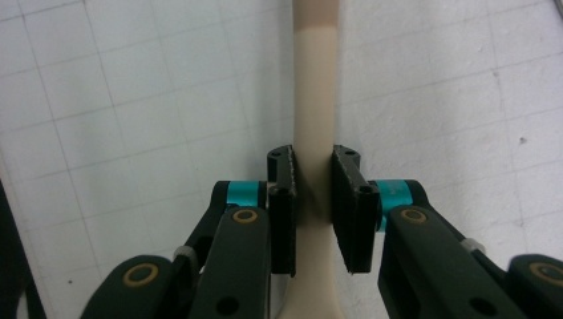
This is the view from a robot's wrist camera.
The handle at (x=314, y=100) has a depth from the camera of 0.086 metres.
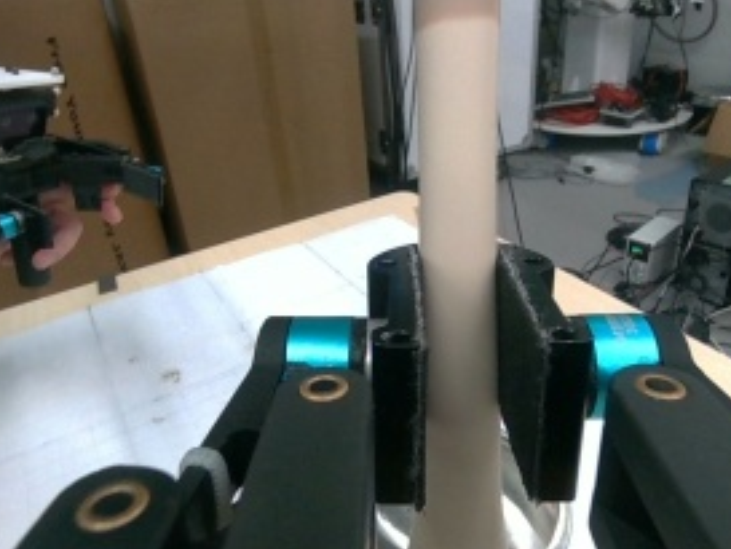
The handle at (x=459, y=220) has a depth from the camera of 0.094 metres.
